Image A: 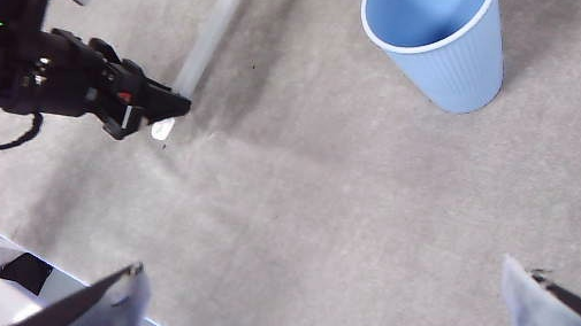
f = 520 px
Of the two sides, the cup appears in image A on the right.
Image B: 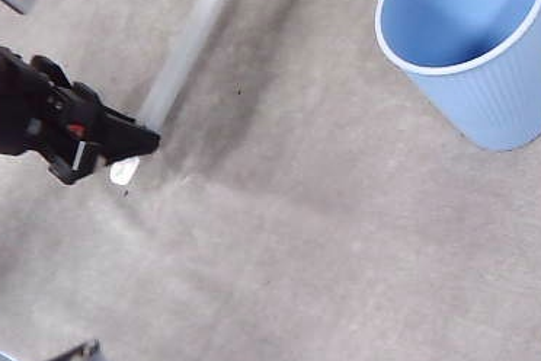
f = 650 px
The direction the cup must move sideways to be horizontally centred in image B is left.
